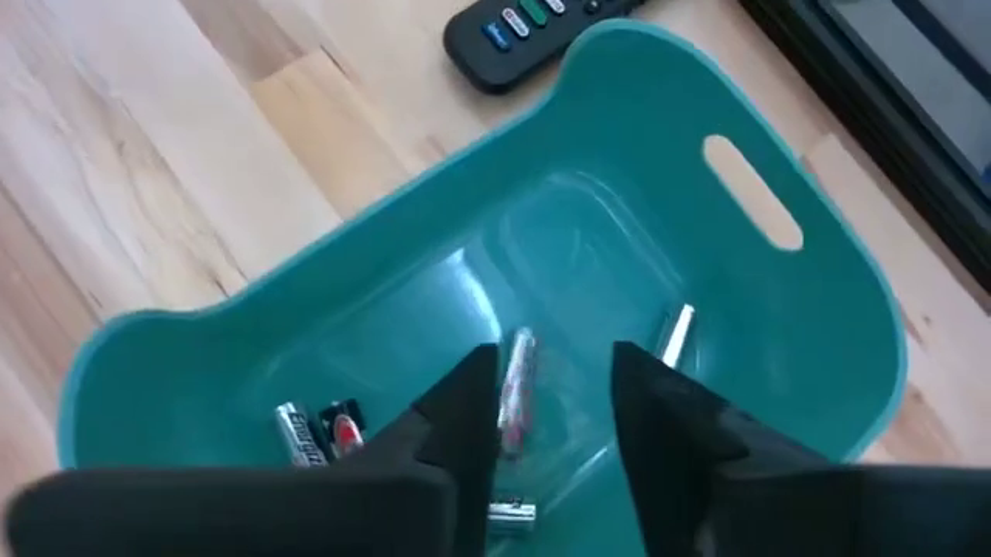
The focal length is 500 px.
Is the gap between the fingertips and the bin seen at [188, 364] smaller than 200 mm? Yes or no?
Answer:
Yes
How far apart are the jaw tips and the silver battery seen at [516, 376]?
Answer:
0.092 m
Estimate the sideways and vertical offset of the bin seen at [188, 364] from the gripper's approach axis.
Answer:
0.108 m left; 0.022 m down
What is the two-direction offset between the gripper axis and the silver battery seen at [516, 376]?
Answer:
0.006 m left; 0.049 m down
